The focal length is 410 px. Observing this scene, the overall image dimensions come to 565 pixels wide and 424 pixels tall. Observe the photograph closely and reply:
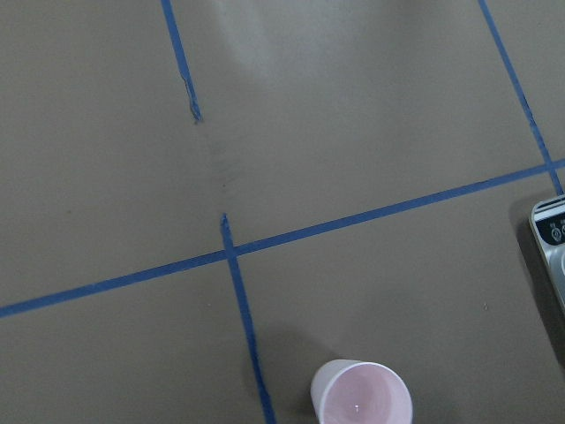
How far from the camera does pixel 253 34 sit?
475mm

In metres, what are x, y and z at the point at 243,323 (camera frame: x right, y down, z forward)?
(-0.039, 0.109, 0.408)

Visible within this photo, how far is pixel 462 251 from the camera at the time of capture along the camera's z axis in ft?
1.510

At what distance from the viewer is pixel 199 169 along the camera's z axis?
43.3 cm

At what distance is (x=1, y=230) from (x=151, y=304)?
15.9cm

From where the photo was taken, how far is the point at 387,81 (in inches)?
19.27

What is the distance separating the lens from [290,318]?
0.416 meters

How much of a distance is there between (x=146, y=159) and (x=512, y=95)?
1.467 feet

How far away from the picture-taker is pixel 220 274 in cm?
41.5

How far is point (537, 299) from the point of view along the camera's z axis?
1.517 ft

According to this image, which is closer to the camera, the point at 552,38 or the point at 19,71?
the point at 19,71

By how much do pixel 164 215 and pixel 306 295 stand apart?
0.547ft

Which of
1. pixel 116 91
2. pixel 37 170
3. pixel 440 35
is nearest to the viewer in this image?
pixel 37 170

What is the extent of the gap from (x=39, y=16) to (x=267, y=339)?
0.420 m

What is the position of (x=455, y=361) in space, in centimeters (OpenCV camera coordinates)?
(18.2, 15.6, 43.4)

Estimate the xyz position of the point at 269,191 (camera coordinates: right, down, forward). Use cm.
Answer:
(-1.4, -2.5, 44.0)

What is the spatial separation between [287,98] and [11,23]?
30.4cm

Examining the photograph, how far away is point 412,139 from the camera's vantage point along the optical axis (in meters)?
0.479

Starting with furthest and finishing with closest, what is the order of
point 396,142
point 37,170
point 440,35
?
point 440,35 > point 396,142 > point 37,170

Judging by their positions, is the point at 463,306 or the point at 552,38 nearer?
the point at 463,306

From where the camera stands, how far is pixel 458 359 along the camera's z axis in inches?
17.12

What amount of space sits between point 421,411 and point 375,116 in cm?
32.2

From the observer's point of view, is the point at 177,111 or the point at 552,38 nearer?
the point at 177,111
